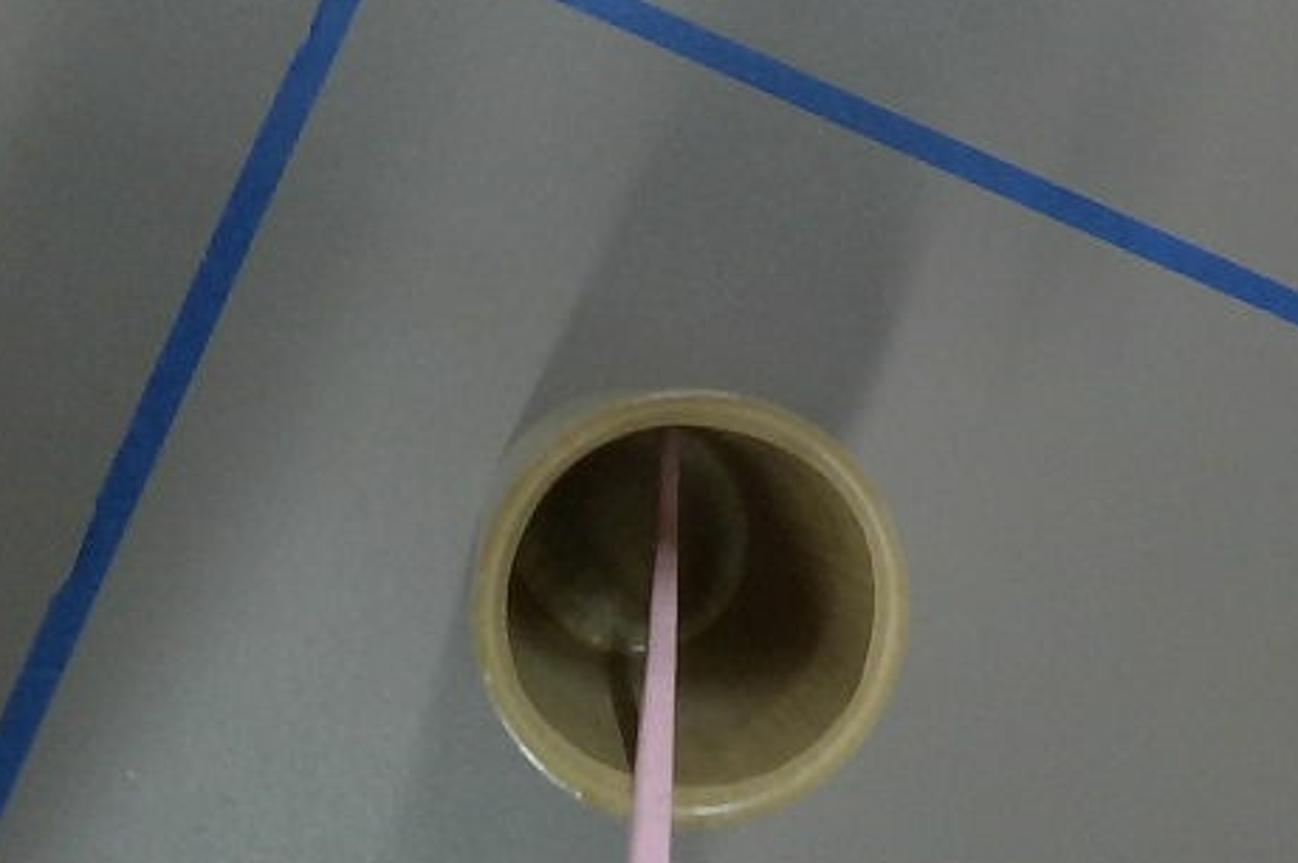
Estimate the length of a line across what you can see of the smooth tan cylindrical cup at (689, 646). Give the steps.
True size ≈ 7.9 cm
Opposite edges: (689, 393), (689, 822)
Apparent size = 822 - 393 = 429 px
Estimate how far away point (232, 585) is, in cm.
35.1
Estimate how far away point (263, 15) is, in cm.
35.7
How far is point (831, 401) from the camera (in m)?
0.38
